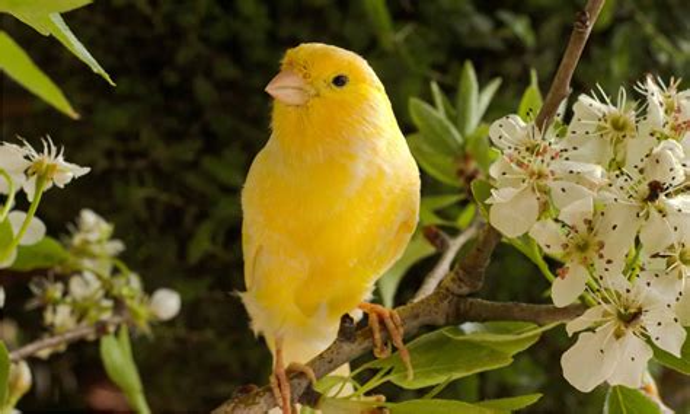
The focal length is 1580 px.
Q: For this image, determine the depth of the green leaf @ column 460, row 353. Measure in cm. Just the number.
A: 41.0
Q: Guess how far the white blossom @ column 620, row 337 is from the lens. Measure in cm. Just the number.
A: 38.2
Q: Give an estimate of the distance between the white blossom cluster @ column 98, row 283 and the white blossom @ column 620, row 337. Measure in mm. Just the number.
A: 232
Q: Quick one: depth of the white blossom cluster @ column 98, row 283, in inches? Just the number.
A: 21.8
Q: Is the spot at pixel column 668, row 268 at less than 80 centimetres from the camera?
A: yes
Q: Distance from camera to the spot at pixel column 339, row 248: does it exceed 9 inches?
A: yes
